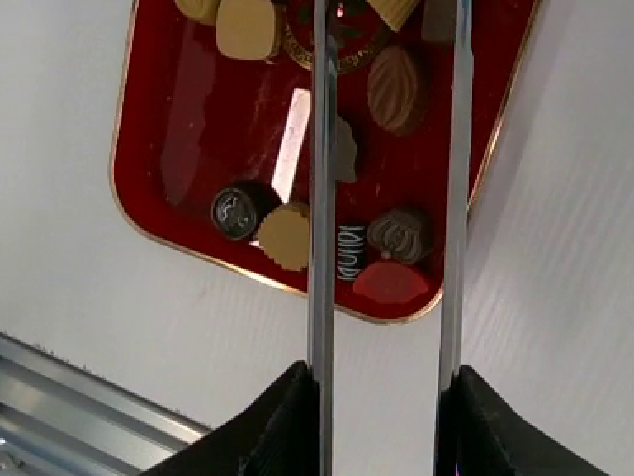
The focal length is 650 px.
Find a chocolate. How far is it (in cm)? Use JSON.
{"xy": [397, 88], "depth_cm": 25.7}
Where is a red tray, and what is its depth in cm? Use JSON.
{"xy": [202, 113], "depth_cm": 29.7}
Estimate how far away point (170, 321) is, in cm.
33.2
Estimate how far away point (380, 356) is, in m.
0.30
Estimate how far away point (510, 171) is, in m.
0.27
